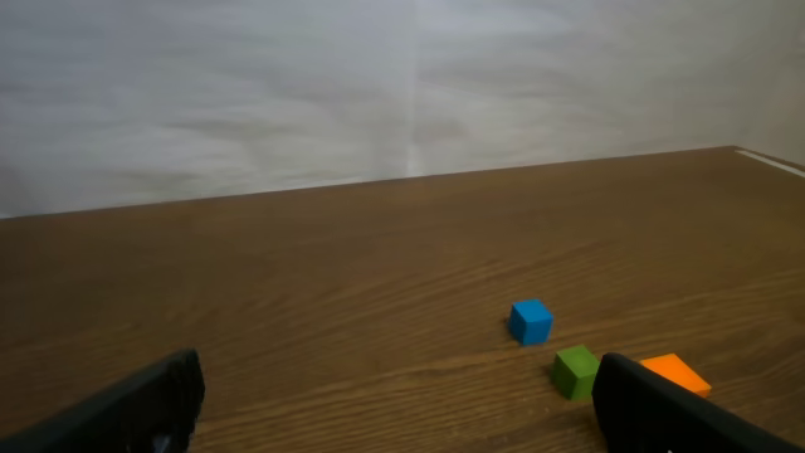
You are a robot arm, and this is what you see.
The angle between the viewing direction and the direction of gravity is 61°.
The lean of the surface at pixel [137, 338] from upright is 90°.
